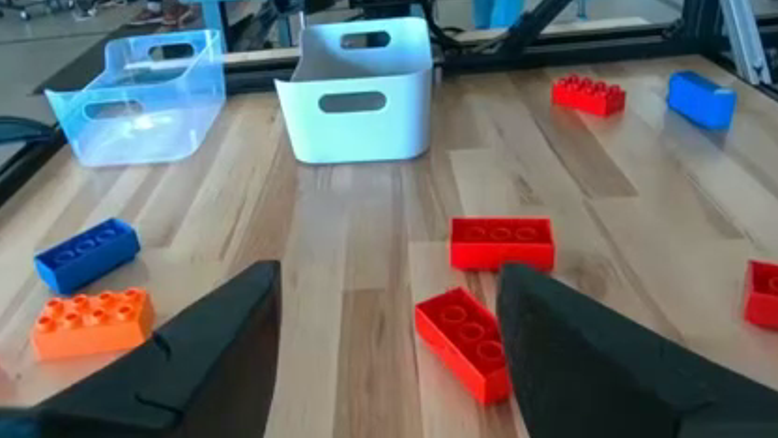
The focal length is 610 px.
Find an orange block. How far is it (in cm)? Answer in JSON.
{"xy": [101, 322], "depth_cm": 35.6}
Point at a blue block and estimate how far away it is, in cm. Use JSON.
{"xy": [72, 264], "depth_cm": 41.3}
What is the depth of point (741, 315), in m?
0.331
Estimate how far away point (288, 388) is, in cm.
32.1
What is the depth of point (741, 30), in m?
0.632
